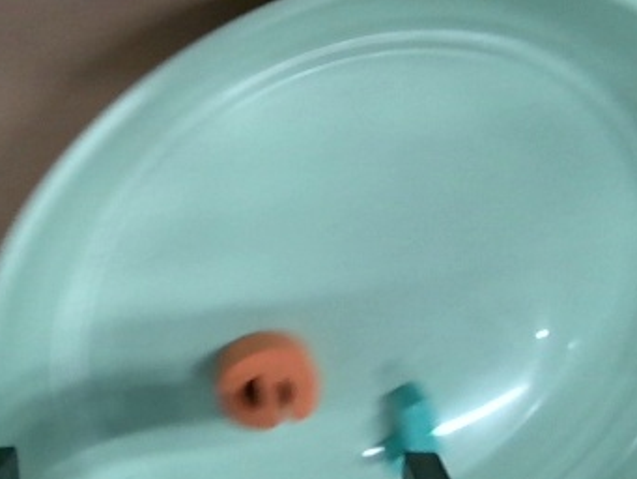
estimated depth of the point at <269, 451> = 20.0 cm
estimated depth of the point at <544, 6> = 15.0 cm
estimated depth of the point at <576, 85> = 17.0 cm
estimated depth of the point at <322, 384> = 19.5 cm
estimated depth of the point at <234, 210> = 16.4 cm
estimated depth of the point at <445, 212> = 18.0 cm
